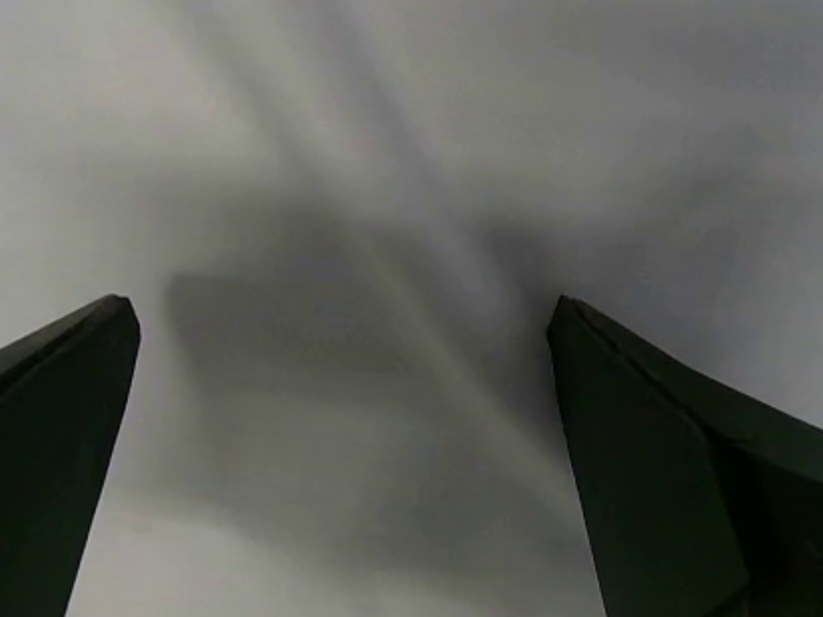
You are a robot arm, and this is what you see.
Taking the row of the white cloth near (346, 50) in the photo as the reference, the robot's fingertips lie below it.
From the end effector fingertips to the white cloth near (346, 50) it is 5.0 cm.
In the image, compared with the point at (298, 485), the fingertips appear higher.
